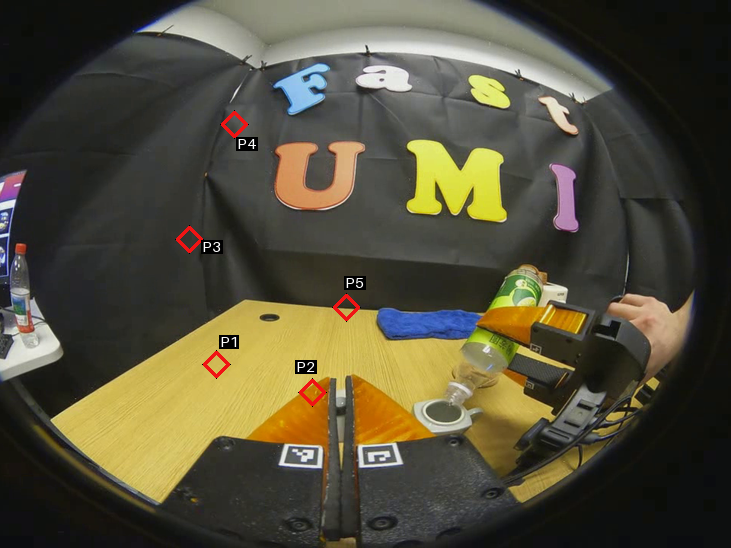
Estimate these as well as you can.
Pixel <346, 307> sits 78.0 centimetres from the camera.
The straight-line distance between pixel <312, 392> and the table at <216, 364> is 32.4 centimetres.
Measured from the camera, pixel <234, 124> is 71.6 centimetres away.
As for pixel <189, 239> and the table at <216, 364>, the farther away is pixel <189, 239>.
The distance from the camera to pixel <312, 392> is 11.9 centimetres.
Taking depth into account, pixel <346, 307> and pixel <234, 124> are 95.4 centimetres apart.
